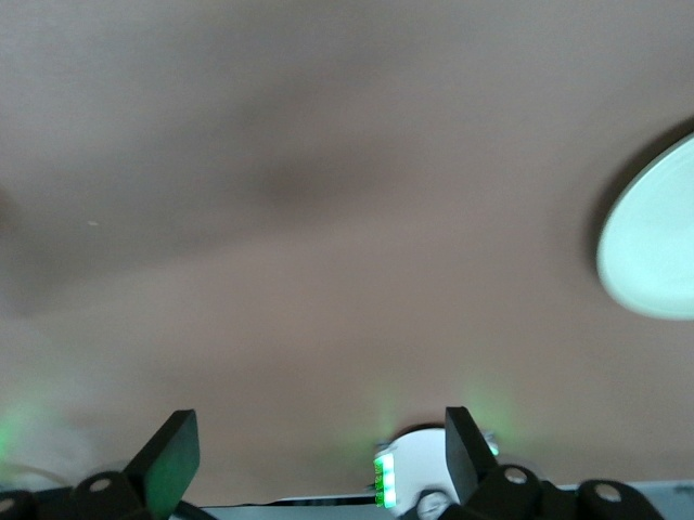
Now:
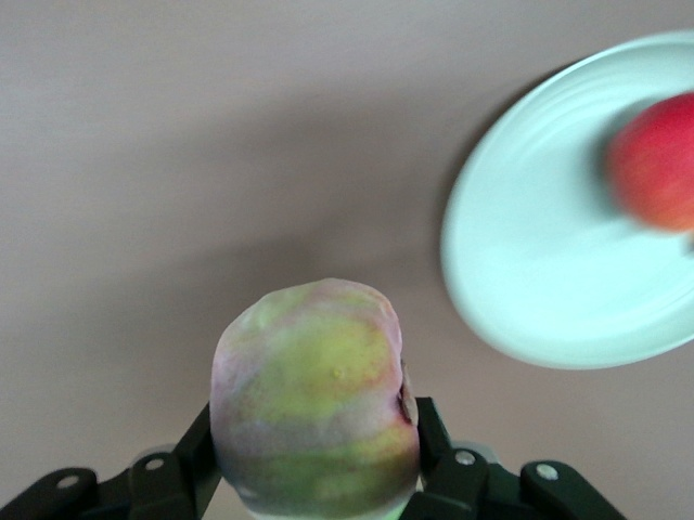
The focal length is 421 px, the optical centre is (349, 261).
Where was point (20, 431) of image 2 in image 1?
[231, 342]
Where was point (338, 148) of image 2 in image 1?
[535, 155]
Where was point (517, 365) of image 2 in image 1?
[623, 310]
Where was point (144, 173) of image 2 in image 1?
[383, 167]
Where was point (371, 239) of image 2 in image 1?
[540, 219]
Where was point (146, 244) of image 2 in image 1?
[369, 216]
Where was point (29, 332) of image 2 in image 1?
[260, 274]
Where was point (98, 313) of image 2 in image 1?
[316, 263]
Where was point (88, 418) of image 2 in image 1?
[285, 336]
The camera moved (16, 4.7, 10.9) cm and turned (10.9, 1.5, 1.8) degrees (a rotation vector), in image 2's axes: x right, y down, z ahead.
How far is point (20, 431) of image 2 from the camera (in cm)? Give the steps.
Match in image 1: (231, 342)
Lens distortion: small
Without the rotation = (231, 342) rotated by (-10.9, -1.5, -1.8) degrees = (216, 435)
Disparity in x = 216 − 20 = 196 px
Pixels from centre = 216 − 349 = -133 px
Depth = (focal length × move right − pixels from centre × move ahead) / disparity = (421 × 16 − (-133) × 10.9) / 196 = (6736 − (-1449.7)) / 196 = 8185.7 / 196 = 41.8 cm
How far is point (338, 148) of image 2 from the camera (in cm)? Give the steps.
Match in image 1: (535, 155)
Lens distortion: small
Without the rotation = (535, 155) rotated by (-10.9, -1.5, -1.8) degrees = (515, 233)
Disparity in x = 515 − 338 = 177 px
Pixels from centre = 515 − 349 = 166 px
Depth = (focal length × move right − pixels from centre × move ahead) / disparity = (421 × 16 − 166 × 10.9) / 177 = (6736 − 1809.4) / 177 = 4926.6 / 177 = 27.8 cm
